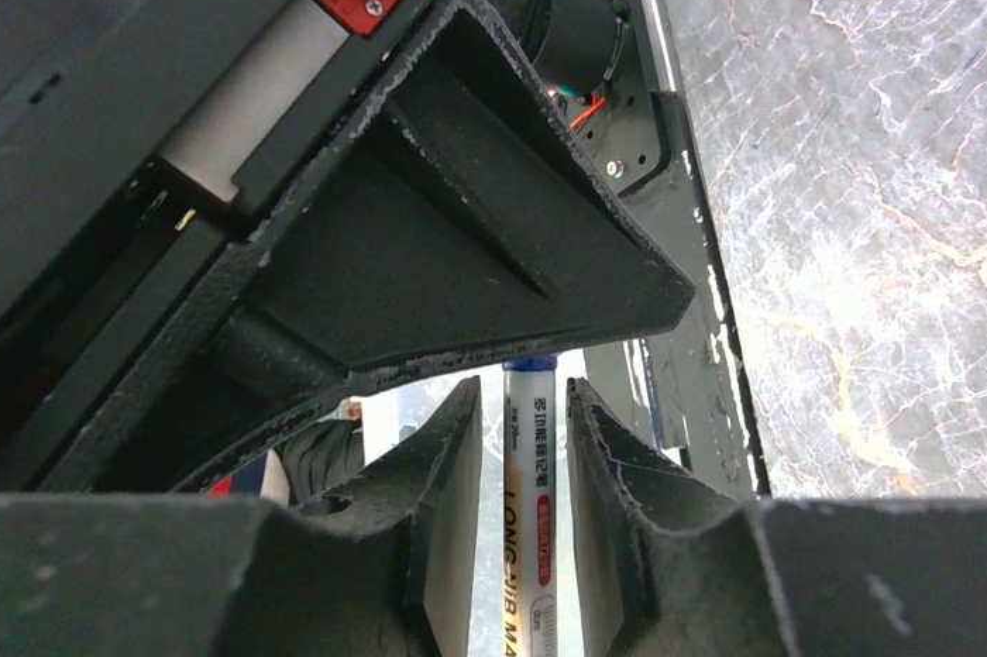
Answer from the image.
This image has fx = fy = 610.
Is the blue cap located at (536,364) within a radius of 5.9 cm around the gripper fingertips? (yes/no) yes
